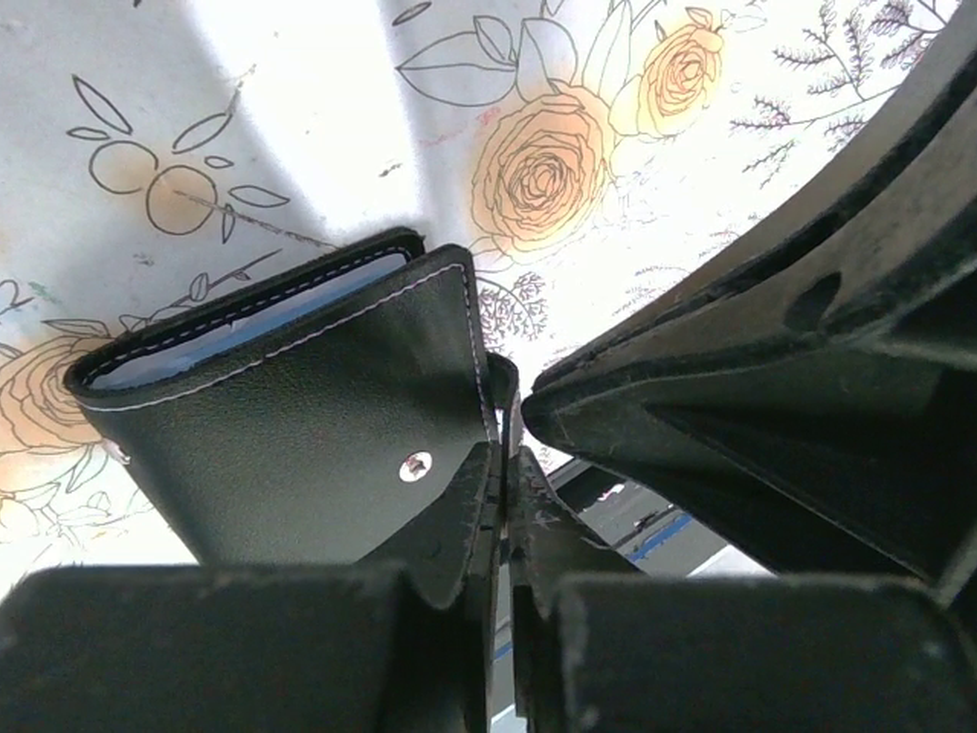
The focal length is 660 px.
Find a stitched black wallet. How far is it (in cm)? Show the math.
Location: (290, 405)
Endpoints: (141, 487), (483, 351)
Size in the image = √((483 - 141)² + (487 - 351)²) = 368 px
Physical size ≈ 7.6 cm
Depth = focal length · physical size / size in the image = 660 · 7.6 / 368 = 13.6 cm
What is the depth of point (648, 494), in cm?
27.8
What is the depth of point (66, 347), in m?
0.118
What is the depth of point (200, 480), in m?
0.127
